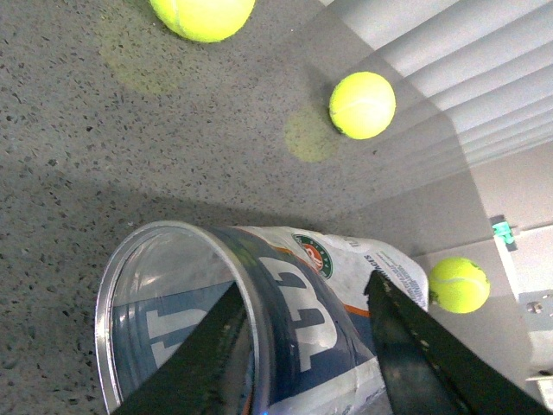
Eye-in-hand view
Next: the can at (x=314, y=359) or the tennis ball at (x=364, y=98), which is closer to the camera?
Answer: The can is closer.
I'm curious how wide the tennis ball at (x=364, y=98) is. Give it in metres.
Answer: Best guess: 0.064 metres.
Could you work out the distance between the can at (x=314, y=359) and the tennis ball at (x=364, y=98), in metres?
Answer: Estimated: 0.288 metres.
